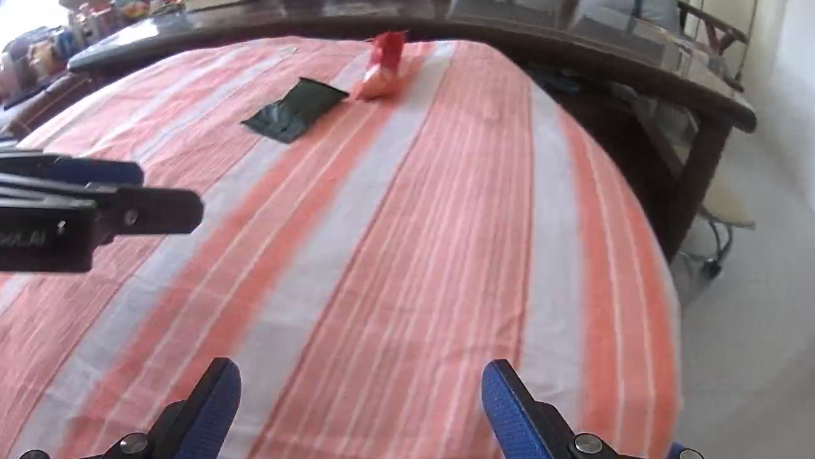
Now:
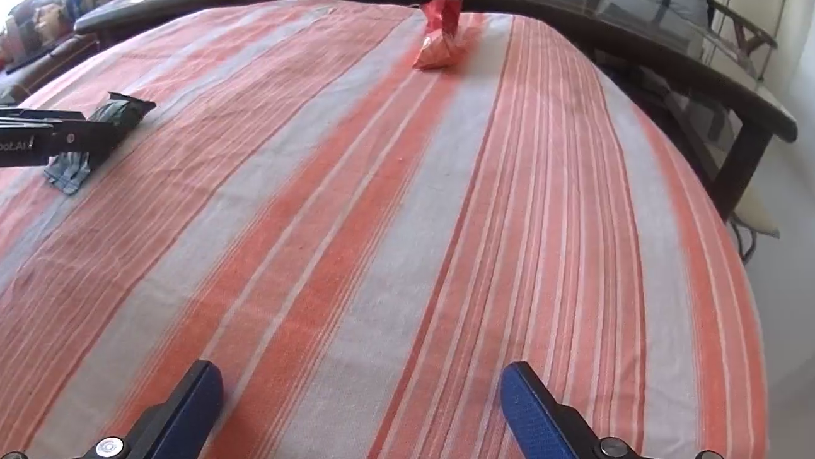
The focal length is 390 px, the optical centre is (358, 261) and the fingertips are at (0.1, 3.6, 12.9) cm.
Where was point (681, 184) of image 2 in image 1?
[593, 178]
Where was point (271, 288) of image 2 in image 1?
[224, 277]
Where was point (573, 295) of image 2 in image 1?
[459, 273]
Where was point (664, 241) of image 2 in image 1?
[560, 226]
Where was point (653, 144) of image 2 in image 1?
[572, 146]
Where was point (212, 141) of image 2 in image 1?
[187, 171]
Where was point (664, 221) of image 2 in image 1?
[564, 210]
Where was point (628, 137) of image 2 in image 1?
[545, 143]
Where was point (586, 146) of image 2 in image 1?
[497, 154]
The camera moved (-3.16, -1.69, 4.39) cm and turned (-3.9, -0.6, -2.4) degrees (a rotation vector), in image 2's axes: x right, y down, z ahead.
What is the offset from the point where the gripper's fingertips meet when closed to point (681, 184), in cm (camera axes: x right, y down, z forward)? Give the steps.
Same point in image 1: (593, 178)
Lens distortion: too large to triangulate
Depth by eye ~ 16.5 cm
Right of the camera ~ 18.8 cm
Down from the camera ~ -4.5 cm
Offset = (right, down, depth) - fingertips = (18.8, -4.5, 16.5) - (0.1, 3.6, 12.9) = (18.7, -8.1, 3.6) cm
Between the fingers? no
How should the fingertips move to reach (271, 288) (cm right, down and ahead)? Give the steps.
Same point in image 1: (224, 277)
Lens distortion: small
Corrected for the turn = (224, 277) rotated by (3.9, 0.6, 2.4) degrees = (229, 245)
Shift in y = 245 - 288 = -43 px
Pixels from centre = 245 - 261 = -16 px
Depth = (focal length * move down - pixels from centre * move ahead) / shift = (390 * (-1.69) - (-16) * 4.39) / (-43) = (-659.1 - (-70.24)) / (-43) = -588.86 / (-43) = 13.7 cm
Right of the camera = (x - centre x) * depth / focal length = (271 - 358) * 13.7 / 390 = -3.1 cm
Down from the camera = (y - centre y) * depth / focal length = (288 - 261) * 13.7 / 390 = 0.9 cm
Offset = (right, down, depth) - fingertips = (-3.1, 0.9, 13.7) - (0.1, 3.6, 12.9) = (-3.2, -2.7, 0.8) cm
Between the fingers? no
